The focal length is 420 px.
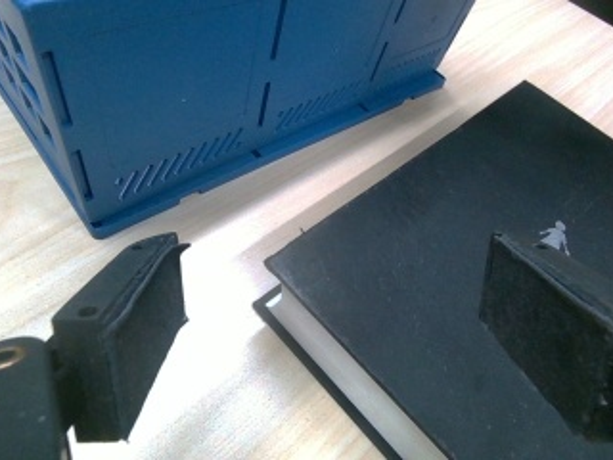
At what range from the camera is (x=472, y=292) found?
15.2cm

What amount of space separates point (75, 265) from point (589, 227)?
0.219 metres

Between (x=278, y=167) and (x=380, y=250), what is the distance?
8.6cm

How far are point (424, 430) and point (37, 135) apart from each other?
185mm

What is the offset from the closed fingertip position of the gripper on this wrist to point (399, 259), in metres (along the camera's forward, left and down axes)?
(0.039, -0.028, 0.003)

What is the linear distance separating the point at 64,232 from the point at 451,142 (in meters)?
0.177

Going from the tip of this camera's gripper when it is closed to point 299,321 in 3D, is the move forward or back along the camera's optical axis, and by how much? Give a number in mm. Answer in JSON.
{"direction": "forward", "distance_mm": 32}

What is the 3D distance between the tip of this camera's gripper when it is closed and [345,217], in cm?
4.6

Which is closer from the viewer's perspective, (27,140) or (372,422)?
(372,422)

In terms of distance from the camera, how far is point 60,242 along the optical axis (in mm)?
163

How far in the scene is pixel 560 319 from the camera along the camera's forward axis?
72 mm

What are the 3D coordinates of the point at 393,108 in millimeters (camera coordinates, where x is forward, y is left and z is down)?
(272, -56, -79)

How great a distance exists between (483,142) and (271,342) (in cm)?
14.0

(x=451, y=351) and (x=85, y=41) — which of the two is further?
(x=451, y=351)

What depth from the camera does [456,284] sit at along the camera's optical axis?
0.500 ft

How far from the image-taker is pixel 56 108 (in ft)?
0.390

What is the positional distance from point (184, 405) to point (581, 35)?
0.491 meters

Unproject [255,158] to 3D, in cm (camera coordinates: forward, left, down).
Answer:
(20.7, 2.6, -3.6)

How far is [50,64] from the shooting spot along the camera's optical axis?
0.109 metres

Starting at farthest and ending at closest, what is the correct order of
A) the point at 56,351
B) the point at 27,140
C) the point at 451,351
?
the point at 27,140, the point at 451,351, the point at 56,351

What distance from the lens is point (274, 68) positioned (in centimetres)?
17.3

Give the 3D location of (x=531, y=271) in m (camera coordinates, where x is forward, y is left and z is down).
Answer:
(0.080, -0.042, 0.008)

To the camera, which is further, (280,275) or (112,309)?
(280,275)

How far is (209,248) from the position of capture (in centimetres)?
17.9

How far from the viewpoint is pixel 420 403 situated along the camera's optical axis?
123 mm

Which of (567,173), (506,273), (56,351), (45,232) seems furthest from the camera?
(567,173)

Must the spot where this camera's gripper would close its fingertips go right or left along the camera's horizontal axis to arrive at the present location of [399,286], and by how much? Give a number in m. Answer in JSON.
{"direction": "right", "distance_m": 0.027}
